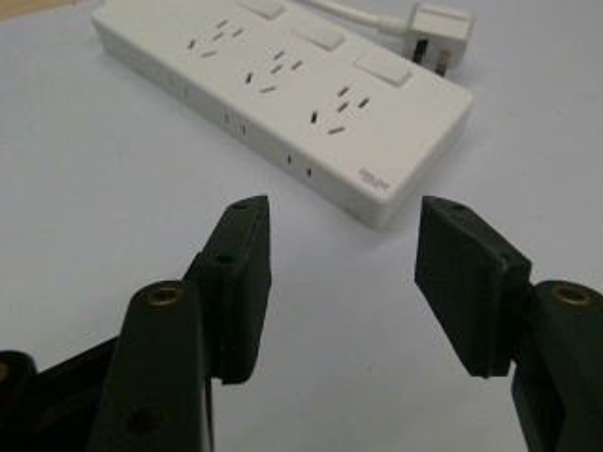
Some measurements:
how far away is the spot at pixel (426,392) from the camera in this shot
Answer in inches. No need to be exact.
I'd say 6 inches.
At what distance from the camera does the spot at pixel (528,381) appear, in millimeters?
Approximately 71 millimeters.
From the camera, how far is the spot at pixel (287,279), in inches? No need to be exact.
Somewhere near 7 inches.
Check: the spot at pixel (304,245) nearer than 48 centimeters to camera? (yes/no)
Yes.
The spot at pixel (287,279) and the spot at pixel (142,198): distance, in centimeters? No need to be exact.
approx 9 centimeters
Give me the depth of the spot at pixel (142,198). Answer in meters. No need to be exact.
The camera is 0.21 meters from the spot at pixel (142,198).
